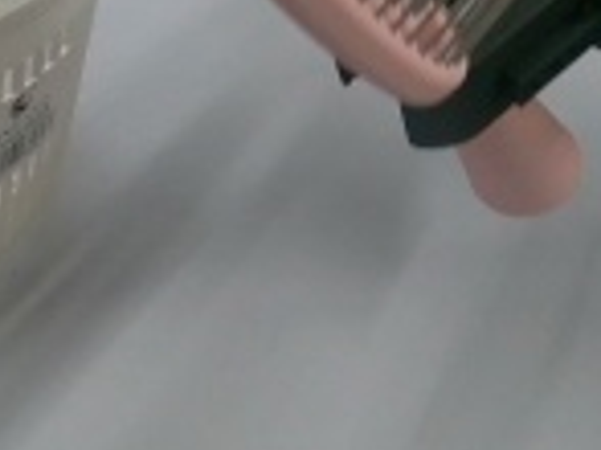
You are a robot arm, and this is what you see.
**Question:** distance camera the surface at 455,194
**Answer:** Depth: 352 mm.

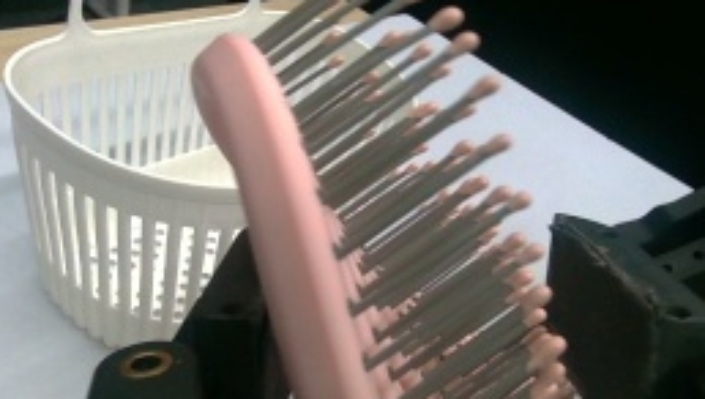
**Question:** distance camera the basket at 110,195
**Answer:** Depth: 188 mm.

